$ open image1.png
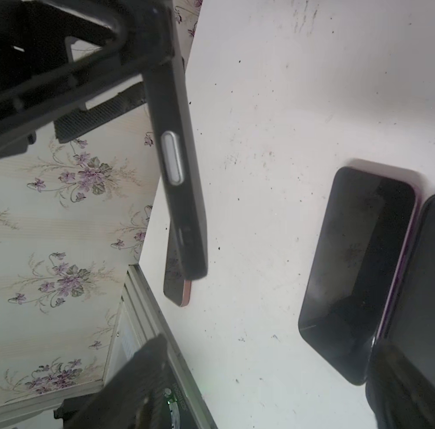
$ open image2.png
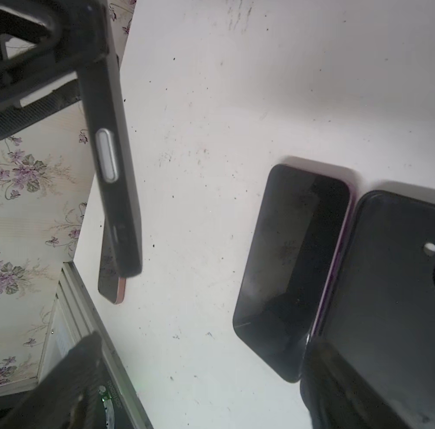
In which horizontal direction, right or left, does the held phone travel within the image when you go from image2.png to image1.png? Right
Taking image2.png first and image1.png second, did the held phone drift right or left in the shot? Right
